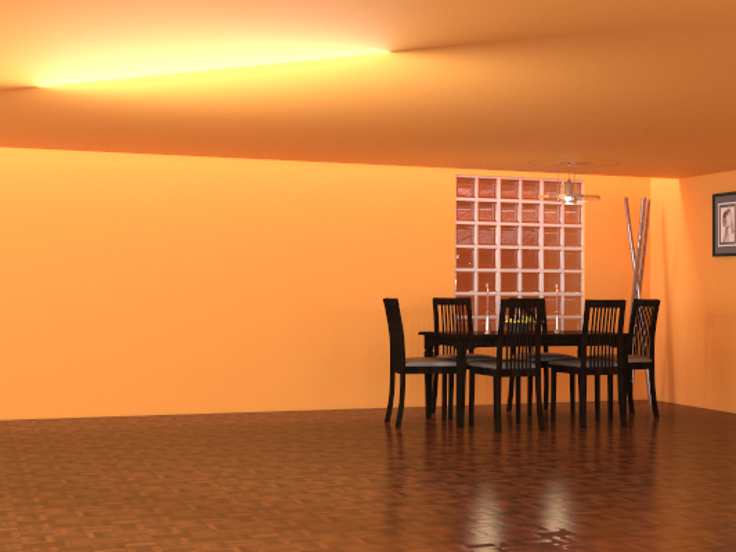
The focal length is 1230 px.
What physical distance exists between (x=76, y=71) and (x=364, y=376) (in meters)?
4.35

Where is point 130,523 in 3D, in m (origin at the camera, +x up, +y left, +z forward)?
(-0.90, 0.85, 4.57)

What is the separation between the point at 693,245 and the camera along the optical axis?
29.5 feet

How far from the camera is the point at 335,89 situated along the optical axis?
5.29 m

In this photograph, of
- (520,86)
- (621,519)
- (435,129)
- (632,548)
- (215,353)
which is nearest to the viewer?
(632,548)

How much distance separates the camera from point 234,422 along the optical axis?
7.96 metres

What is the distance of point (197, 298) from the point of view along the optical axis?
8522 mm

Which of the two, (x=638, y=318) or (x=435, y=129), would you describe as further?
(x=638, y=318)

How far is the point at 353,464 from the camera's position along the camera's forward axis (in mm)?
6063

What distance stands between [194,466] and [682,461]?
241cm

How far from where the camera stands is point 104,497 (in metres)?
5.15

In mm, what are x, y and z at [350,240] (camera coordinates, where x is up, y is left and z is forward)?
(260, 120, 8854)

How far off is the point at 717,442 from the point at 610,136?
184 centimetres

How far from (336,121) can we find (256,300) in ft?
8.59

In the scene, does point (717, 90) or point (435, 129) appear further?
point (435, 129)

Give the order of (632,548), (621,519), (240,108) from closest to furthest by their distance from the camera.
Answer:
(632,548), (621,519), (240,108)

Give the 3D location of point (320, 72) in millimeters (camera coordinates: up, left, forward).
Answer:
(809, 188, 4883)

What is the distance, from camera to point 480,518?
15.2 ft

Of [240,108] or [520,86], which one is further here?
[240,108]

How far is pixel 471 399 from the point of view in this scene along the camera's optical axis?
7774 millimetres

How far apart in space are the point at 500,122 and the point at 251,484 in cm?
221

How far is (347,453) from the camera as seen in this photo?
21.2 ft

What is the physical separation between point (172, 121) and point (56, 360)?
2504mm
